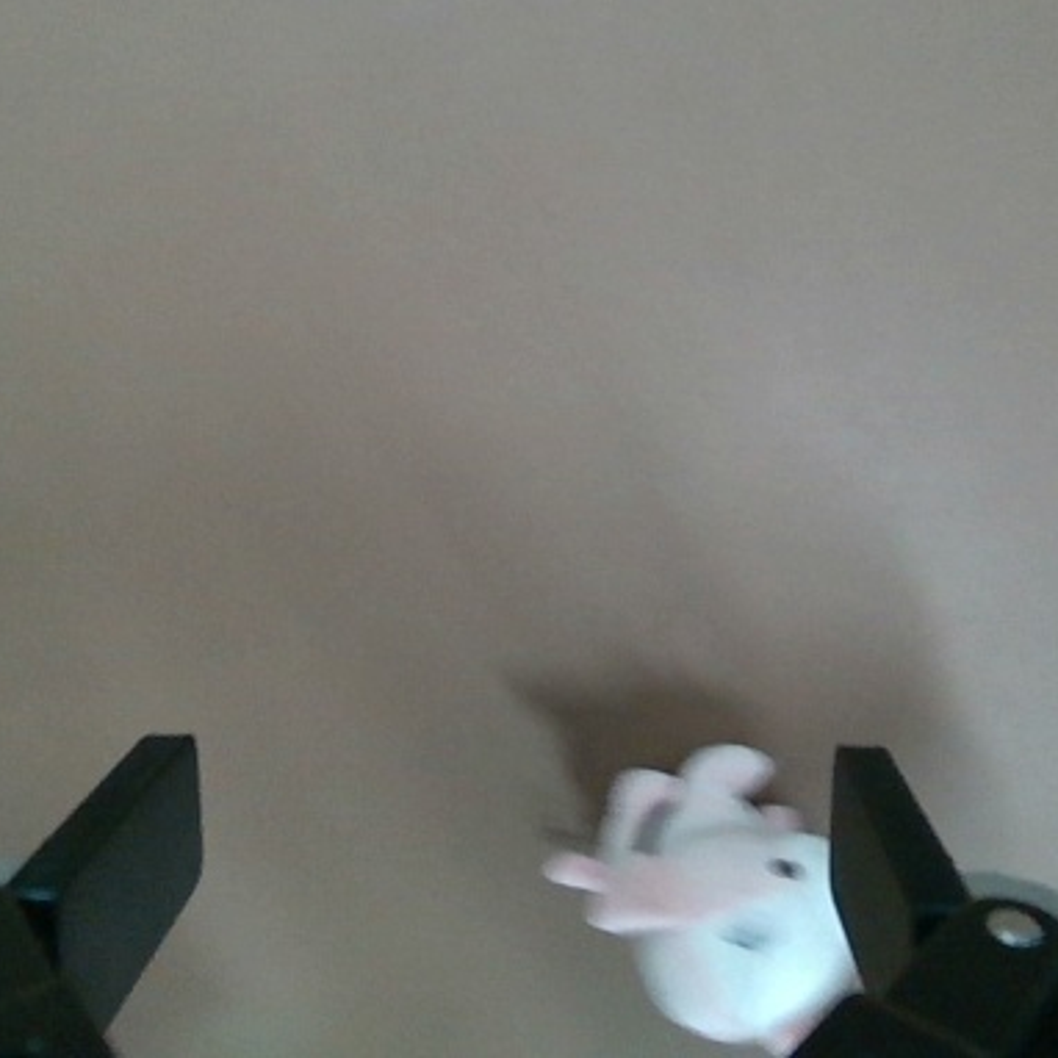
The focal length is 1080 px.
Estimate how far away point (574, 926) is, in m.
0.66
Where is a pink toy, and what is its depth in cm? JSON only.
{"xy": [702, 876], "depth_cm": 55.5}
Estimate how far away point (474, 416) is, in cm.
57.2
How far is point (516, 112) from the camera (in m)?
0.53
